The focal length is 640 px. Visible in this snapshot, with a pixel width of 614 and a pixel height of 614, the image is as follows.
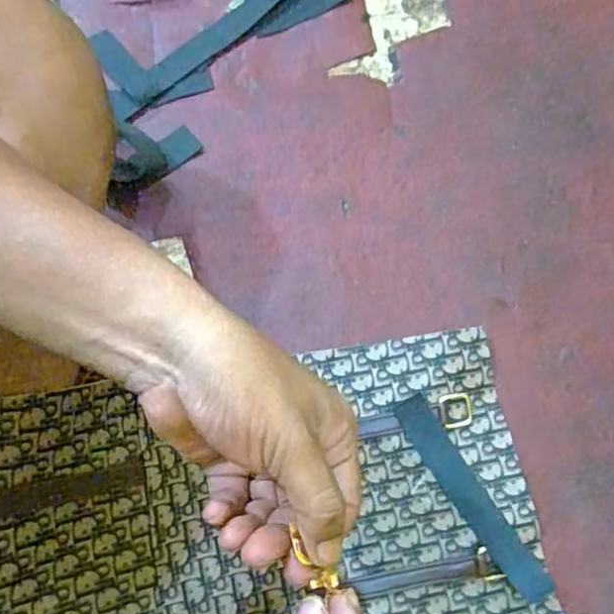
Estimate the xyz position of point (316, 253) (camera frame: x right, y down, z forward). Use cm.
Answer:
(0.6, -4.0, 51.4)

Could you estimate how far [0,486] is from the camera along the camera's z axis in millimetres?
336

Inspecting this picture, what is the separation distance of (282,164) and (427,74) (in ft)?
0.488

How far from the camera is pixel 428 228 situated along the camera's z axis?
0.525 m

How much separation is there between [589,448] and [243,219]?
31.3 cm

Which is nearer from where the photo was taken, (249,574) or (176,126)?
(249,574)

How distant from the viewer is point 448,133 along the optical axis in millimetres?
554

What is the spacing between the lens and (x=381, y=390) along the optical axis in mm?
462

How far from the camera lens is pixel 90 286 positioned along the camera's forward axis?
10.40 inches

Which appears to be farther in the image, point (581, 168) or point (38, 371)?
point (581, 168)

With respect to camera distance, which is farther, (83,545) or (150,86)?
(150,86)

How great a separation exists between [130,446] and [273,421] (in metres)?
0.198

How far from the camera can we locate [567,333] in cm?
49.4

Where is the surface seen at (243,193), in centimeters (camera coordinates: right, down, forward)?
(-5.3, -8.9, 53.0)

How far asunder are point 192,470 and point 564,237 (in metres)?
0.343

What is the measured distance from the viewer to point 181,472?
1.414 ft

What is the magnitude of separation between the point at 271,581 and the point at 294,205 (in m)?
0.290

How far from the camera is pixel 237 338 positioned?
26.2 centimetres

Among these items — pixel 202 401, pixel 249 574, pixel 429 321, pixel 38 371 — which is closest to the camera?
pixel 202 401

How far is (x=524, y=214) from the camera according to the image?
532mm

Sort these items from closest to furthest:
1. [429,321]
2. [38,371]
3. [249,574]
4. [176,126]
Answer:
[38,371] → [249,574] → [429,321] → [176,126]

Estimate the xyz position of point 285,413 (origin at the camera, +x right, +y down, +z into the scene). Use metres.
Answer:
(-0.009, 0.043, 0.251)

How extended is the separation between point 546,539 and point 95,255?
0.352m
